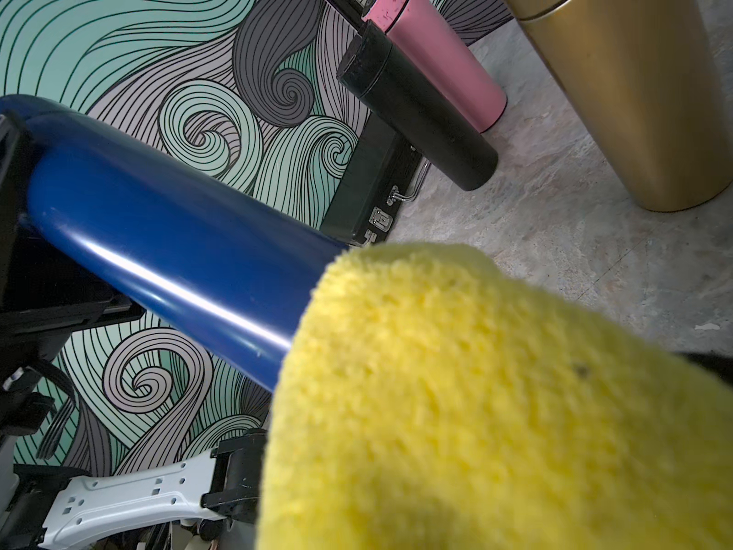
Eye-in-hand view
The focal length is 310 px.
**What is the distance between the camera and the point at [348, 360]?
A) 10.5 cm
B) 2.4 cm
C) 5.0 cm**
C

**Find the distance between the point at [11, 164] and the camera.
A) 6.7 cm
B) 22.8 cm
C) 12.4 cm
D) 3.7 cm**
C

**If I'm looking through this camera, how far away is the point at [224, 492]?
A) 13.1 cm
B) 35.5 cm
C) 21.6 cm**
B

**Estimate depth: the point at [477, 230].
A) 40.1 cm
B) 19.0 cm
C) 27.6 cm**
A

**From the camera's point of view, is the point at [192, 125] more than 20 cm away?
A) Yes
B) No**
A

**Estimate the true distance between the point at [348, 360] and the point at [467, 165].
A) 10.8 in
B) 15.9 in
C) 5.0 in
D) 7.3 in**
B

